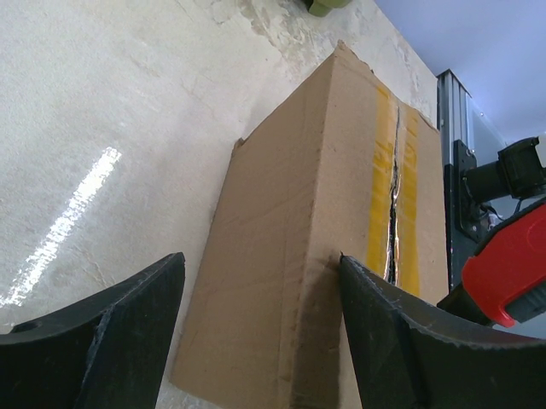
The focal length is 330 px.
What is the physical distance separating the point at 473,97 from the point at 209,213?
757mm

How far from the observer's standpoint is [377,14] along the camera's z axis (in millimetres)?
595

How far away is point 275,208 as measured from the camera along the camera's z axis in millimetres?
184

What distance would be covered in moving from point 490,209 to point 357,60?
52.7 cm

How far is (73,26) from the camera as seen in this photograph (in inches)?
9.78

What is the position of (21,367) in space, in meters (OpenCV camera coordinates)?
(-0.042, 0.026, 0.053)

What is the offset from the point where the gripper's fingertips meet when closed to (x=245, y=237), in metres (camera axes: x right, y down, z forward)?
(-0.012, -0.006, 0.055)

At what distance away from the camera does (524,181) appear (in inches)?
19.64

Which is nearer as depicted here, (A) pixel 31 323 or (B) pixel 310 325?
(A) pixel 31 323

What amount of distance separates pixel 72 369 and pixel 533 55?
2.885 ft

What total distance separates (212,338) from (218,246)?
6.8 cm

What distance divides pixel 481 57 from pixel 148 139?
28.59 inches

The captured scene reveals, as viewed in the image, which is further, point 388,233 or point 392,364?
point 388,233

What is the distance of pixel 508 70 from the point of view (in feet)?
2.29

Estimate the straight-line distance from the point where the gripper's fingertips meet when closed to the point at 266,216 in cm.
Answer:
4.5

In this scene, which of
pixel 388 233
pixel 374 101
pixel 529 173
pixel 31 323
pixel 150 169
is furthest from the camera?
pixel 529 173

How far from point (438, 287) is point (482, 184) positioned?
452 mm

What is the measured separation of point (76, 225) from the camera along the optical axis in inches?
8.41

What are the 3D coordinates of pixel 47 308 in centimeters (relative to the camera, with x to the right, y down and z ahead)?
(-13.6, 5.9, 19.3)

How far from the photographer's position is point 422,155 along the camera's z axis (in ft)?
0.74

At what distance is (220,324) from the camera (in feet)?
0.61

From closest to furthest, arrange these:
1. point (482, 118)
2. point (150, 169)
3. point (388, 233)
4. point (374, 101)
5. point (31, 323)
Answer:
point (31, 323)
point (388, 233)
point (374, 101)
point (150, 169)
point (482, 118)

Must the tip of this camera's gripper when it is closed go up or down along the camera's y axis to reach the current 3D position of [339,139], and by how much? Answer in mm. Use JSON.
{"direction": "up", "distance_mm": 61}

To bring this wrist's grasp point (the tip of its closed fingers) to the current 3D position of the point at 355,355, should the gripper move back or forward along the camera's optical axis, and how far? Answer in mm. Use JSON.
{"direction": "back", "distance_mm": 30}

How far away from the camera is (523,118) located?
0.78 metres

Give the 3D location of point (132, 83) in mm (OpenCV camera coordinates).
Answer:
(-117, -99, 265)

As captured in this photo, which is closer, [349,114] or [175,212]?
[349,114]
